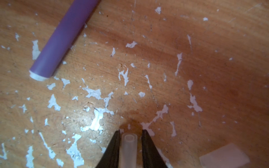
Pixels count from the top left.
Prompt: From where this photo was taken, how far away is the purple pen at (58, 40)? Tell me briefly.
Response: 87 millimeters from the camera.

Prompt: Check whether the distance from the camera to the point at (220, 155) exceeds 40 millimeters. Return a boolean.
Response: True

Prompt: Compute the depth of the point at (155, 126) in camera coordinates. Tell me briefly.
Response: That's 98 millimeters.

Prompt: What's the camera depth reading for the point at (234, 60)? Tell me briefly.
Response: It's 98 millimeters away.

